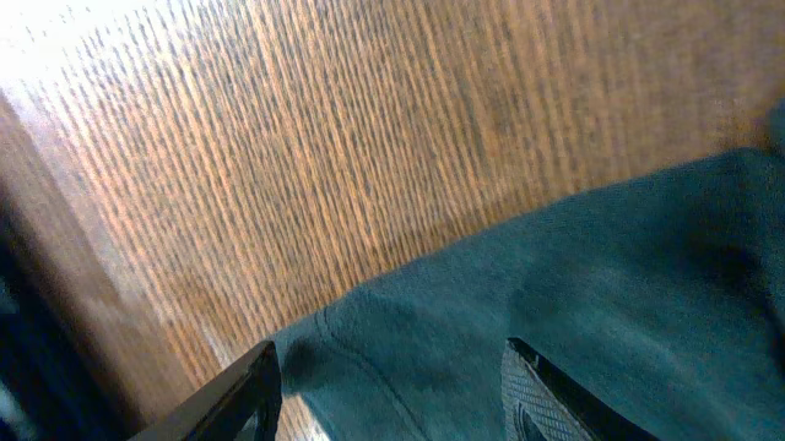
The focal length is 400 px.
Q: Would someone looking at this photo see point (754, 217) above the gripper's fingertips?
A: yes
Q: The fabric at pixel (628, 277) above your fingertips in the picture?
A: yes
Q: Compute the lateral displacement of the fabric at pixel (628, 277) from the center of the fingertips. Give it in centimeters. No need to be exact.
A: 6 cm to the right
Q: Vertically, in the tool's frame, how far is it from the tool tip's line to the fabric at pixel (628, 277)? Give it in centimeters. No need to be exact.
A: 2 cm up
